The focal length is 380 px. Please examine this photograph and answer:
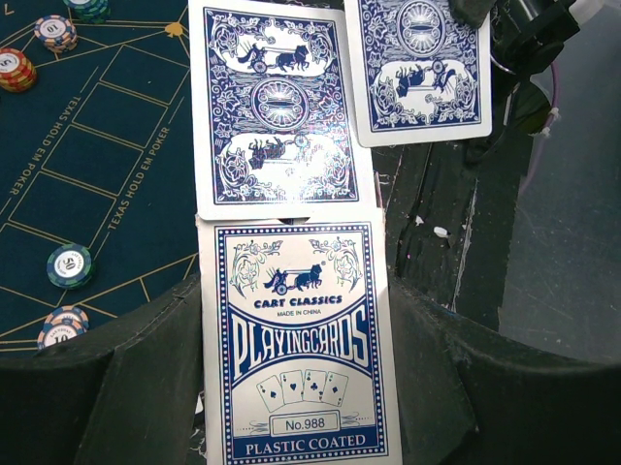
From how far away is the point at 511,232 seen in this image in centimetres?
45.6

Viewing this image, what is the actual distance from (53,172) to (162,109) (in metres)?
0.136

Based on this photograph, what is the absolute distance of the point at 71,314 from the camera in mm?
360

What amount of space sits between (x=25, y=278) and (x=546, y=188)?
60.5 cm

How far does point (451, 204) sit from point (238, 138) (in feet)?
1.259

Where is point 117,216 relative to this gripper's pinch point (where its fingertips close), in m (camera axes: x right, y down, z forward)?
(-0.193, -0.038, 0.248)

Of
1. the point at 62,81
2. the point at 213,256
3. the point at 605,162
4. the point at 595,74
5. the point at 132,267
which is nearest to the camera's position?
the point at 213,256

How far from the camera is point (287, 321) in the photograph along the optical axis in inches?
4.88

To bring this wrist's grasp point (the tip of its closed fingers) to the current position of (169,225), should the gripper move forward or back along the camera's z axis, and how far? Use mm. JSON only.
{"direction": "forward", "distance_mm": 253}

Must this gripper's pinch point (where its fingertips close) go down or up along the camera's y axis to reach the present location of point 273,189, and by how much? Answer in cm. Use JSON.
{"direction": "up", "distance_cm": 3.4}

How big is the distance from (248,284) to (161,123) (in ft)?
1.225

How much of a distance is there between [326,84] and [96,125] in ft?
1.234

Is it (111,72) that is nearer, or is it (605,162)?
(111,72)

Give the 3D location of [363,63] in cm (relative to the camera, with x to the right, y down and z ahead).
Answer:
(2.3, -6.6, 14.4)

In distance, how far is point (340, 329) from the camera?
0.090 metres

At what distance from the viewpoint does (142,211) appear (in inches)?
15.86

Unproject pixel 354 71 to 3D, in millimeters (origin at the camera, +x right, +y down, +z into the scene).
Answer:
(19, -63, 144)

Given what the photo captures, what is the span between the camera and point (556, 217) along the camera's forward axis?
47.3 cm

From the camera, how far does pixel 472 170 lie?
477mm

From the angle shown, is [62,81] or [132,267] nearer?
[132,267]

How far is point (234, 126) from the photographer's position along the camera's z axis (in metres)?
0.134

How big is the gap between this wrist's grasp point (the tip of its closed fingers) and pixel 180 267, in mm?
271

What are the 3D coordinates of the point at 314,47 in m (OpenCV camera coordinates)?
(0.005, -0.074, 0.149)

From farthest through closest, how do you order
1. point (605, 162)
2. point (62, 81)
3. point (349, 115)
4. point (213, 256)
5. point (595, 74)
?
point (595, 74), point (605, 162), point (62, 81), point (349, 115), point (213, 256)

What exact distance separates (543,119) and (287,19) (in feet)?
1.652

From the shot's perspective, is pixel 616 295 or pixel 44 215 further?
pixel 616 295

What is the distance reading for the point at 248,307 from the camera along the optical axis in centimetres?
12.4
